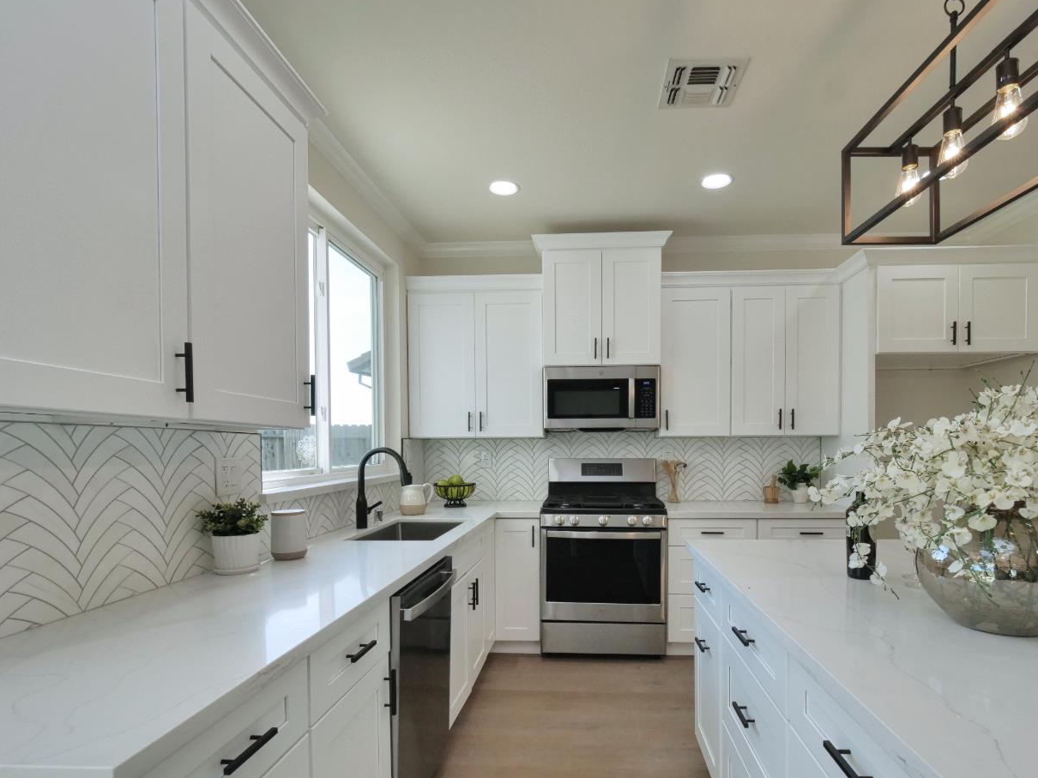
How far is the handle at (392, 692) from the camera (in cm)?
150.0
